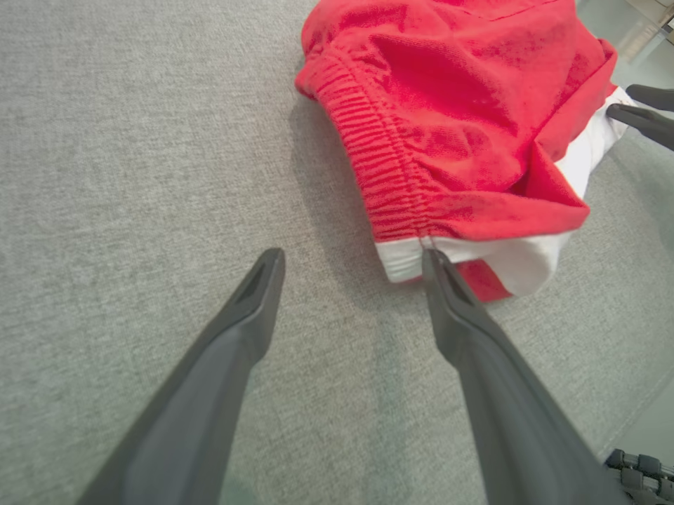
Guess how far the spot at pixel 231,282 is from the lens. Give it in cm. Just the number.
11.1
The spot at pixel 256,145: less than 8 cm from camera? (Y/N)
N
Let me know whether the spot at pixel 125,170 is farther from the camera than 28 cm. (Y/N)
N
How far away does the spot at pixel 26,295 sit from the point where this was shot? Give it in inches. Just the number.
3.6
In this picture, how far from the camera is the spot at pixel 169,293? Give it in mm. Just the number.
104
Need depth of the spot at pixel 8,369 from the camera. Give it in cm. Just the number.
8.3
